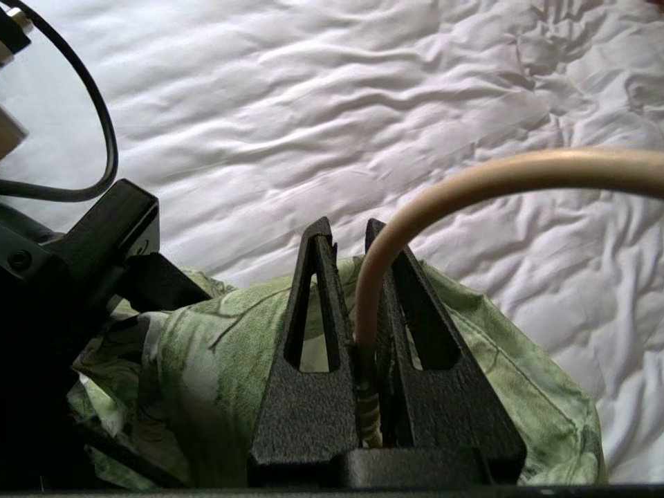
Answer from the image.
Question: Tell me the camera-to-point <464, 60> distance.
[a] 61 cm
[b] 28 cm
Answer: a

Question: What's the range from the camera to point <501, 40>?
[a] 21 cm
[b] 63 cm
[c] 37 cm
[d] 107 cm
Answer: b

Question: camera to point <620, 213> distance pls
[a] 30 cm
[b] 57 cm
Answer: b

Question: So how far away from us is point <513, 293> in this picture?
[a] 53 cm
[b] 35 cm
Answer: a

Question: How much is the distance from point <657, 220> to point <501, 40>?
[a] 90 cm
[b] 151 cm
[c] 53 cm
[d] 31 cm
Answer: d

